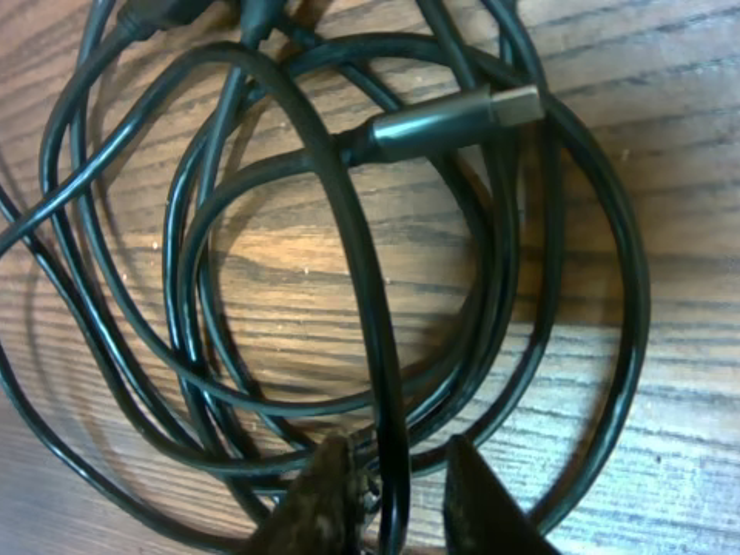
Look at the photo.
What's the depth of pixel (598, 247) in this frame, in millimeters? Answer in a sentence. From the viewpoint of this photo, pixel (598, 247) is 107 mm away.
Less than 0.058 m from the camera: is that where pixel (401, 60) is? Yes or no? no
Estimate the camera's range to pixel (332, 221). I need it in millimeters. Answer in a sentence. Pixel (332, 221) is at a depth of 134 mm.
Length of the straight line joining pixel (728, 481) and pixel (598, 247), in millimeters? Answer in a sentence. The direct distance between pixel (728, 481) and pixel (598, 247) works out to 62 mm.
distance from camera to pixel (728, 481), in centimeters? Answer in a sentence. Pixel (728, 481) sits 10.7 cm from the camera.
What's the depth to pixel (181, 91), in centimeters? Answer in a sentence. Pixel (181, 91) is at a depth of 14.4 cm.
